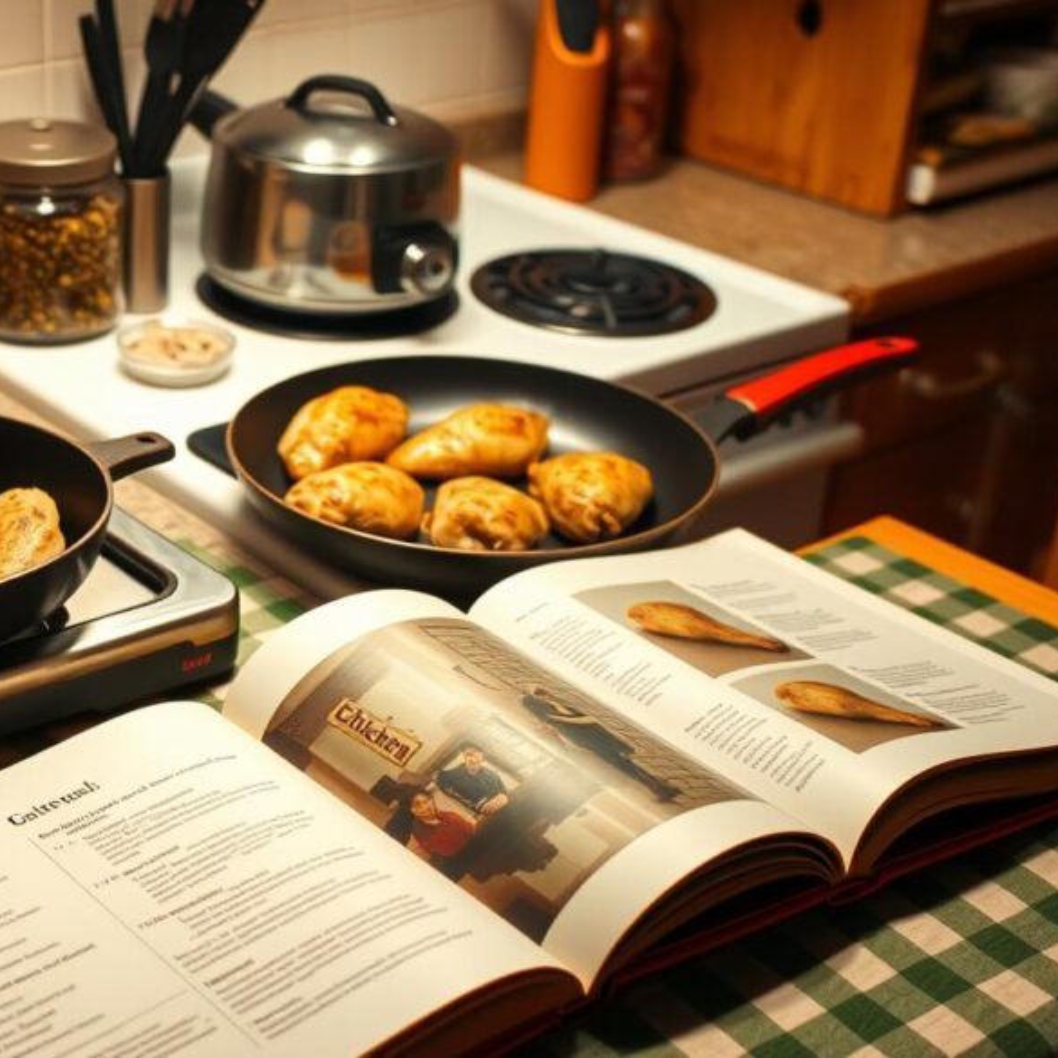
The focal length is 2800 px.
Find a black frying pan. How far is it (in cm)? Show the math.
Location: (572, 433)
Opposite edges: (250, 487), (912, 355)
Apparent span = √((912 − 250)² + (487 − 355)²) = 675 px
Actual span ≈ 38.5 cm
Depth = focal length × actual span / apparent span = 2800 × 38.5 / 675 = 159.7 cm
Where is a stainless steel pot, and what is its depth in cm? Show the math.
Location: (330, 201)
Opposite edges: (210, 170), (456, 230)
Apparent span = √((456 − 210)² + (230 − 170)²) = 253 px
Actual span ≈ 16.0 cm
Depth = focal length × actual span / apparent span = 2800 × 16.0 / 253 = 177.1 cm
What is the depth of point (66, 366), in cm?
175.5
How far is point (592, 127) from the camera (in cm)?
209.9
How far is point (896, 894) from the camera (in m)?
1.259
